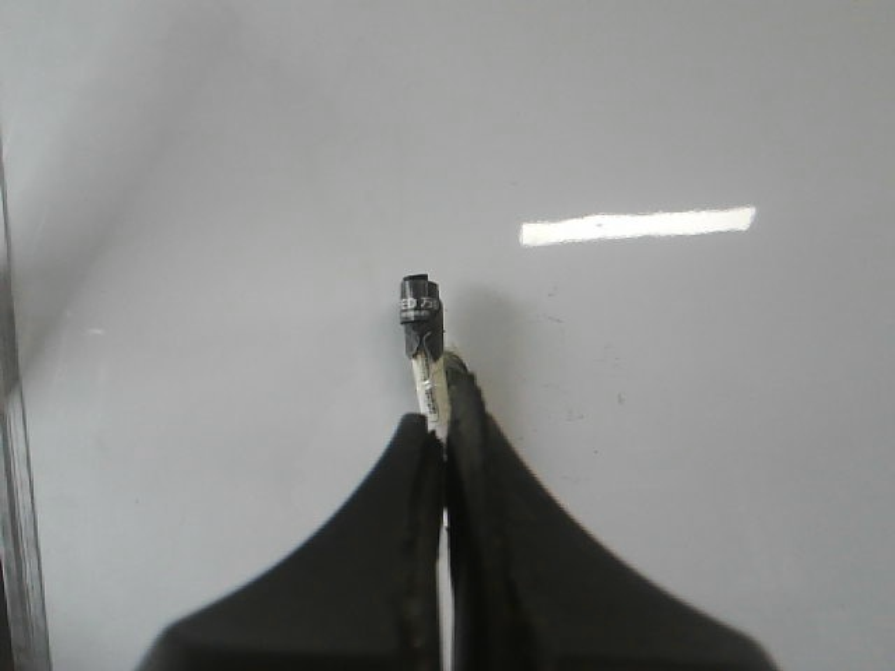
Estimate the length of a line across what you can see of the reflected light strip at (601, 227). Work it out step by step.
True size: about 12.1 cm
Endpoints: (519, 233), (754, 216)
Size in the image = sqrt((754 - 519)^2 + (233 - 216)^2) = 236 px
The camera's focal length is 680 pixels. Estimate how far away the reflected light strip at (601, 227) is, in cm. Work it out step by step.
Distance = focal length * true size / size in the image = 680 * 12.1 / 236 = 34.9 cm
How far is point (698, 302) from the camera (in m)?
0.359
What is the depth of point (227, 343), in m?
0.381
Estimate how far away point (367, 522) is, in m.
0.085
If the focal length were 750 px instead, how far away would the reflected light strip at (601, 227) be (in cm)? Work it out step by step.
Distance = focal length * true size / size in the image = 750 * 12.1 / 236 = 38.5 cm
